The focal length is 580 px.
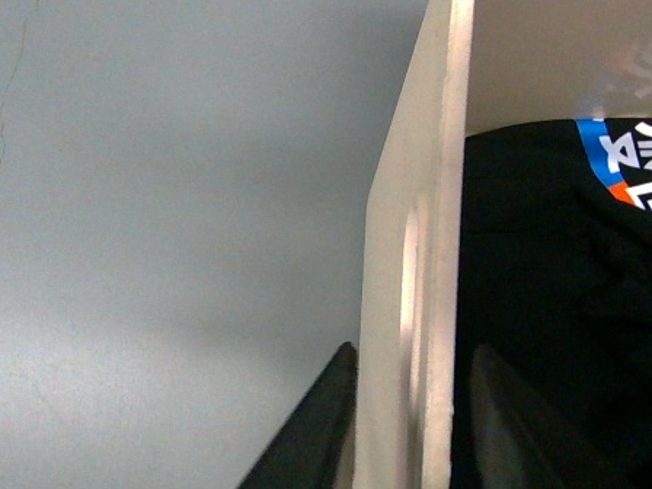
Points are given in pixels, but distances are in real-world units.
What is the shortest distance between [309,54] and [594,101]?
142 mm

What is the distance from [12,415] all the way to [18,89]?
15.9 centimetres

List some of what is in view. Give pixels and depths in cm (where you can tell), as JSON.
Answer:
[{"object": "hamper", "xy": [414, 275]}, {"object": "floor", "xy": [108, 188], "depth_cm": 29.1}, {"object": "black shirt", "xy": [616, 380], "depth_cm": 24.2}]

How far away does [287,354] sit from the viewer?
0.913ft

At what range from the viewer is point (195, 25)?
1.002 ft

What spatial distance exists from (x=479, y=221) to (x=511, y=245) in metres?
0.018

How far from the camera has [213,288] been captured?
0.930ft

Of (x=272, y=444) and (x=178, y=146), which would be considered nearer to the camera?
(x=272, y=444)

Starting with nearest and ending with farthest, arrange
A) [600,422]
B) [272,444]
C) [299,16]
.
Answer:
[272,444] → [600,422] → [299,16]

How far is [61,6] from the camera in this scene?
0.304 metres

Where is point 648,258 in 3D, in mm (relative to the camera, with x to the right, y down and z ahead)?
(145, 6, 254)

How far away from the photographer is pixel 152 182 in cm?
29.2

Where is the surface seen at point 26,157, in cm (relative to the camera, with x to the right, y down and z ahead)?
(-14.7, -4.2, 29.2)

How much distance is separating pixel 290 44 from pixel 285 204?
86 millimetres

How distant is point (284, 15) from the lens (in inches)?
12.12

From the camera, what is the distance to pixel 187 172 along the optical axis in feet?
0.962

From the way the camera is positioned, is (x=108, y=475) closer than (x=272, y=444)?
No

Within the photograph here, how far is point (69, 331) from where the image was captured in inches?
11.02
